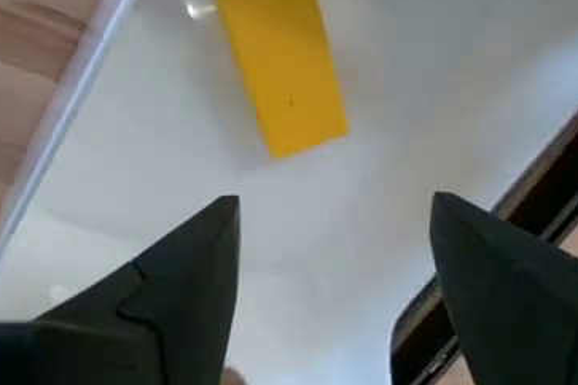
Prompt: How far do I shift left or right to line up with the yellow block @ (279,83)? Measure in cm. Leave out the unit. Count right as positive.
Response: -1.4

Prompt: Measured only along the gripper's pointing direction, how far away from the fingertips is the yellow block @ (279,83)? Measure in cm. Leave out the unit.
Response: 7.2

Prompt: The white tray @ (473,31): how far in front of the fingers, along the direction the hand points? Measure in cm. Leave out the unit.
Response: 11.0

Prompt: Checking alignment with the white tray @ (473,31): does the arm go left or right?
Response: right

